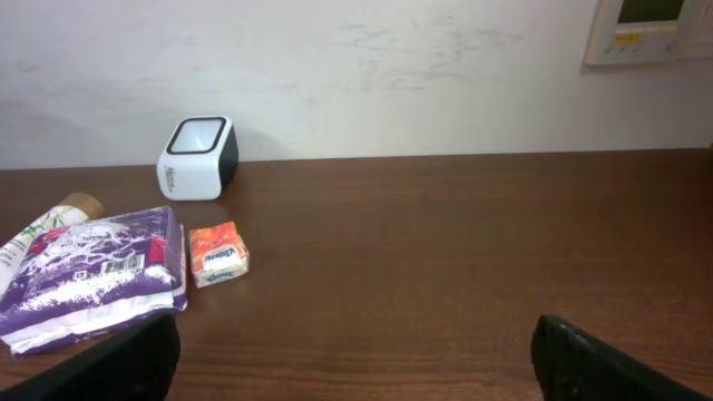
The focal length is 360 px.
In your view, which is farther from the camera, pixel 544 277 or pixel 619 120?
pixel 619 120

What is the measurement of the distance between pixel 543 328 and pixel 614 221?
0.429m

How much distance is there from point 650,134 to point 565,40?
229 mm

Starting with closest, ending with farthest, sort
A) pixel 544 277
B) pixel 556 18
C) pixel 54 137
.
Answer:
pixel 544 277, pixel 556 18, pixel 54 137

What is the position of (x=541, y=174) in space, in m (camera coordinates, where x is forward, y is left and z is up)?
(0.546, -0.286, 0.038)

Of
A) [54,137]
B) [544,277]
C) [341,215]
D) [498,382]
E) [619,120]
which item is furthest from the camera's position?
[54,137]

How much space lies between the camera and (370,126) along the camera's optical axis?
0.610m

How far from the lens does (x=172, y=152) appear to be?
0.517 metres

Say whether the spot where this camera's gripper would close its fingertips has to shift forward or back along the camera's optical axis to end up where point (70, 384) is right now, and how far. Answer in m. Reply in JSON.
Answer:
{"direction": "back", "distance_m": 0.034}

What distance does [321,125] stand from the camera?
61.2 centimetres

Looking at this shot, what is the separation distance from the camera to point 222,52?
562mm

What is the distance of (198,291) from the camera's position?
358 mm

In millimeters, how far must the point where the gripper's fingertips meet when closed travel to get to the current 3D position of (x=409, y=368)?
205

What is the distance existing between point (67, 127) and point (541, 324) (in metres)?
0.789

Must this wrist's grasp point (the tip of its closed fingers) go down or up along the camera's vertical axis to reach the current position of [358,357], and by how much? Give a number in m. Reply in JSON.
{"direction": "down", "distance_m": 0.089}

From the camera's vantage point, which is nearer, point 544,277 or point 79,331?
point 79,331

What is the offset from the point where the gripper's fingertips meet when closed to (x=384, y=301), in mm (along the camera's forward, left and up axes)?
(240, -29, -60)

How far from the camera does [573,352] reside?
78mm

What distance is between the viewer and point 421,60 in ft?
1.826

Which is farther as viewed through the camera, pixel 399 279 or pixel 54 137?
pixel 54 137

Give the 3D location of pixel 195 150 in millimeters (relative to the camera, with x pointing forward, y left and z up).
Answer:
(516, 226, 69)

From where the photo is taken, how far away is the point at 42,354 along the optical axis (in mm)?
299

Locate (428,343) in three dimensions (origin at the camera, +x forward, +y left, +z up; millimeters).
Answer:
(290, -60, -116)

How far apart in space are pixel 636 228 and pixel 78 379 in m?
0.513

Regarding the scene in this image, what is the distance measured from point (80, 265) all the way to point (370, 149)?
442mm

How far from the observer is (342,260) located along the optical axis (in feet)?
1.281

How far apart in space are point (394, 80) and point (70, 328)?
50.3 centimetres
